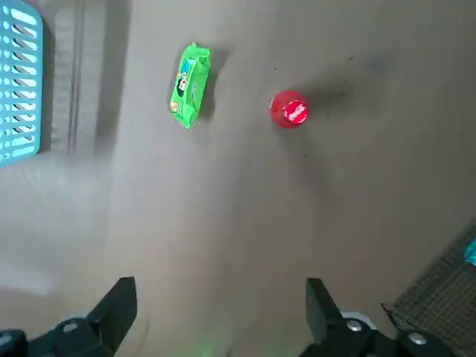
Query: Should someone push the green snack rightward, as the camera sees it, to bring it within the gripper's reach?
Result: Yes
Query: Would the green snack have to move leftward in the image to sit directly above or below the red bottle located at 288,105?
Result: No
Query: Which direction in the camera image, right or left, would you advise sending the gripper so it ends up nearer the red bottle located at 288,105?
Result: Right
